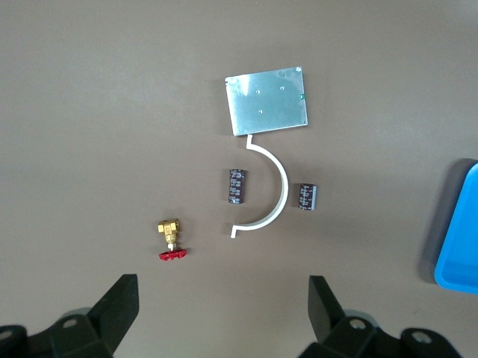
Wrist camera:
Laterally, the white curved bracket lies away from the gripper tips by five centimetres to the right.
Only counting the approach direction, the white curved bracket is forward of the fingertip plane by thirty-eight centimetres.
